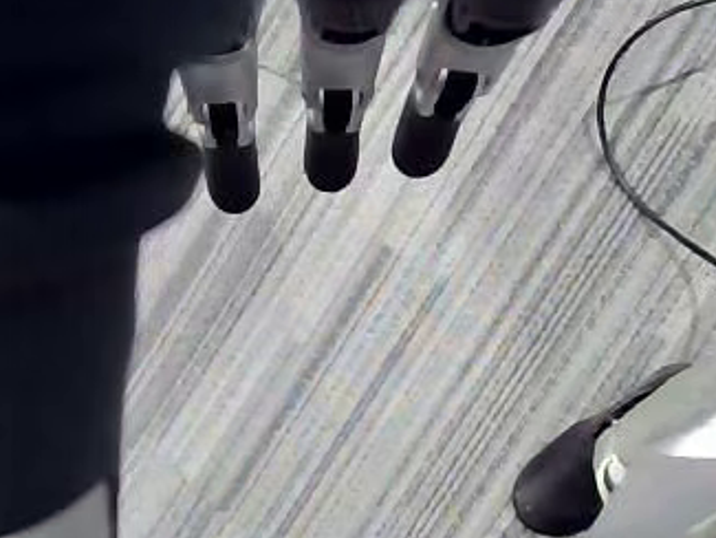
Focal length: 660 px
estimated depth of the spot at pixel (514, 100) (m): 0.748
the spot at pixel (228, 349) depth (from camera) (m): 0.785
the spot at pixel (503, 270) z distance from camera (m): 0.699
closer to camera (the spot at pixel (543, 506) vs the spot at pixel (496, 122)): spot at pixel (543, 506)
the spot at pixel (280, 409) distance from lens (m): 0.738
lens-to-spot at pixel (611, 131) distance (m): 0.703
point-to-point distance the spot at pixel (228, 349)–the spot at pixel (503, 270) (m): 0.323
